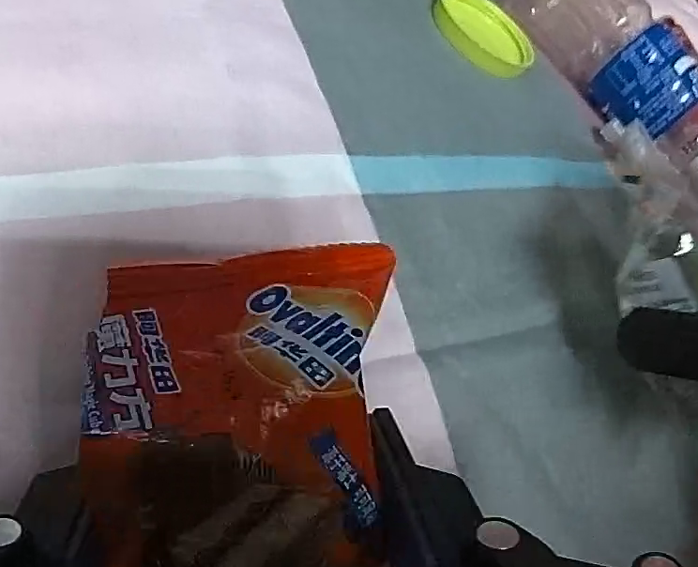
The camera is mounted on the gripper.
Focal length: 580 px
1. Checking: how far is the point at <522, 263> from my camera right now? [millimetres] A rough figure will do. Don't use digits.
two hundred seven millimetres
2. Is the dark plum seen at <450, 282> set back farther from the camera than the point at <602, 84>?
can't see any dark plum
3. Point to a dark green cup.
not found
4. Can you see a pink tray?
nope
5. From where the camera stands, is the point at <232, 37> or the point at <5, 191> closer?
the point at <5, 191>
